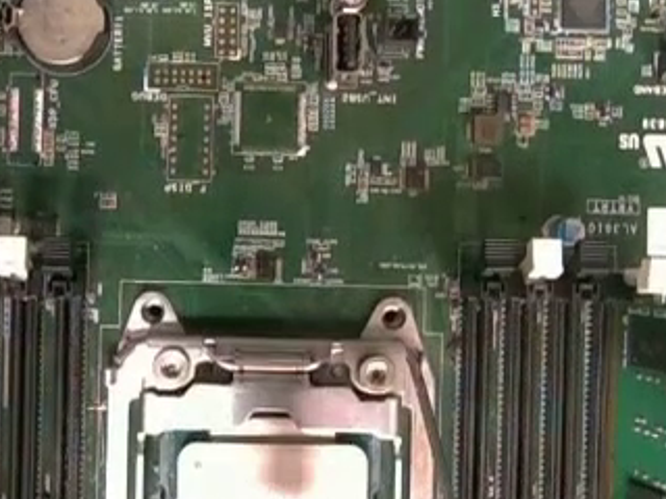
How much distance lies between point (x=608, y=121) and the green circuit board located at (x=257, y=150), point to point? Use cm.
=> approximately 8.3 cm
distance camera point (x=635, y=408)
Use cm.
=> approximately 18.9 cm
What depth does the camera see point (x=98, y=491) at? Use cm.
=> approximately 18.7 cm
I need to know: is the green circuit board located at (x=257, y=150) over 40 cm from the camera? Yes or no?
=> no
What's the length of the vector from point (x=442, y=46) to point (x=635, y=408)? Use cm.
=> approximately 9.2 cm
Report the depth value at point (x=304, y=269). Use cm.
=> approximately 19.4 cm
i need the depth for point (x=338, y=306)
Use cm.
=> approximately 19.5 cm
